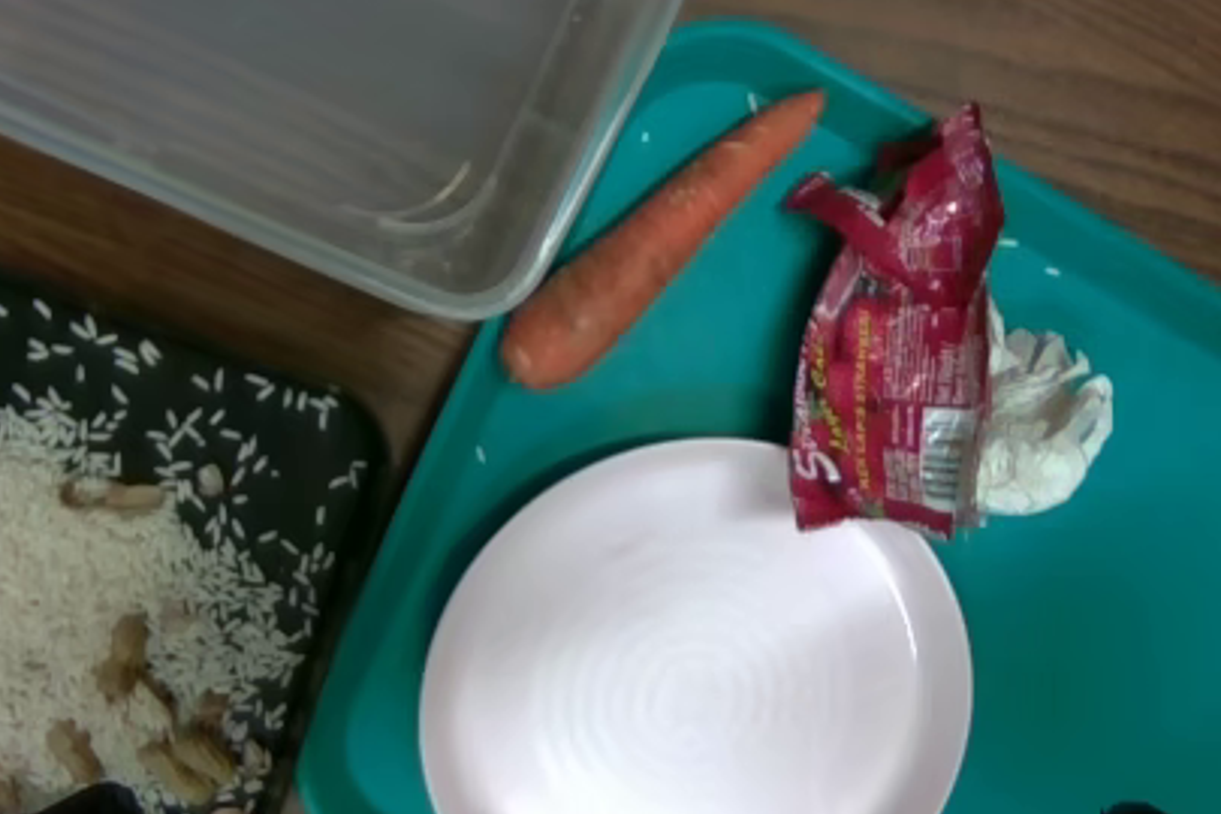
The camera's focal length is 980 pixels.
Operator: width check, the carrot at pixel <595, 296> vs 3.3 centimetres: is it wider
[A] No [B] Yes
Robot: [A] No
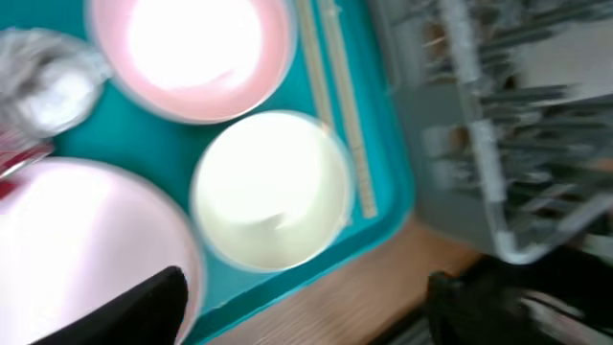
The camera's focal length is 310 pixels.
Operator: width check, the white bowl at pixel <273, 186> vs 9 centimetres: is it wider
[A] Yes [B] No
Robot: [A] Yes
